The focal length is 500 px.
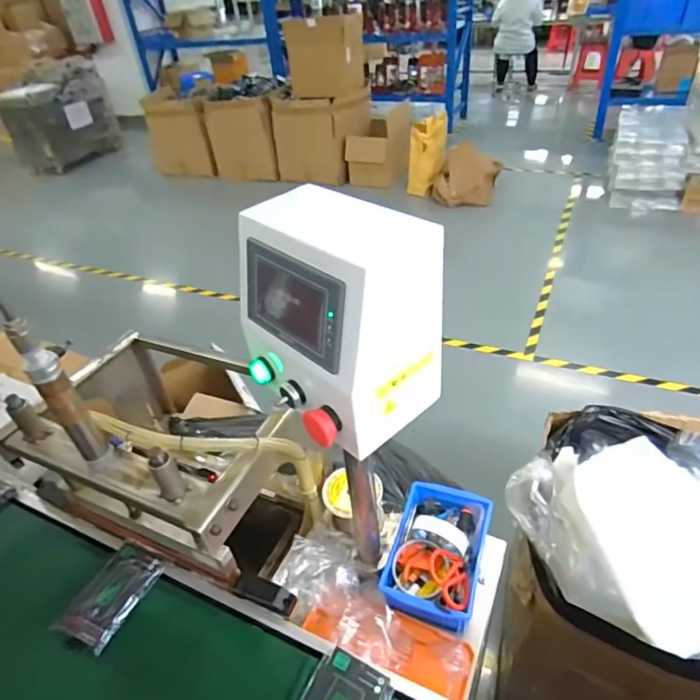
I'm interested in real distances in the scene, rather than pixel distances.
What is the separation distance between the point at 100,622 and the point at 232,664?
188mm

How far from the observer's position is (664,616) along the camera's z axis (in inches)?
32.60

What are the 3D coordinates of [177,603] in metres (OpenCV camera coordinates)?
(-0.243, 0.356, 0.698)

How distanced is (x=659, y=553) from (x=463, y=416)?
1.83 metres

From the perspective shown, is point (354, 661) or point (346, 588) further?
point (346, 588)

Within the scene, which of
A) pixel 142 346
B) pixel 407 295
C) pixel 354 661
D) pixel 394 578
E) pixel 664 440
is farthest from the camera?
pixel 664 440

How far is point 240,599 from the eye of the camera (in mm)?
711

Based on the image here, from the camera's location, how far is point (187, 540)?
2.276ft

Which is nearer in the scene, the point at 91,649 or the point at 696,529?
the point at 91,649

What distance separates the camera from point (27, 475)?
104.5 centimetres

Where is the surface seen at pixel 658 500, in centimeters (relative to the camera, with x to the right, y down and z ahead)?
(58.3, 28.5, 94.0)

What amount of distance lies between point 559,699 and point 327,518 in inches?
28.31

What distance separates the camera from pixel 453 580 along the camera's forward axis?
71.7 cm

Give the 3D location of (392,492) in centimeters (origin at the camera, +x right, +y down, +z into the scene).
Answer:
(9.8, 32.4, 112.8)

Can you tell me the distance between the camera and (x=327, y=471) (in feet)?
2.76

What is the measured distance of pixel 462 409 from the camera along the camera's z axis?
2.72 meters

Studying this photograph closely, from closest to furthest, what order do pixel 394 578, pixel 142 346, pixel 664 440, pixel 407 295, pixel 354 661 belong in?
pixel 407 295
pixel 354 661
pixel 394 578
pixel 142 346
pixel 664 440

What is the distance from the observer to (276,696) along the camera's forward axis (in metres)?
0.63

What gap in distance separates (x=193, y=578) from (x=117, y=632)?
11.1 centimetres

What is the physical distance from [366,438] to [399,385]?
59mm

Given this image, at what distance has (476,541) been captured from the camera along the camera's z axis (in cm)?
76.7

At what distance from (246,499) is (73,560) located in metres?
0.46

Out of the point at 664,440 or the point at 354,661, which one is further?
the point at 664,440
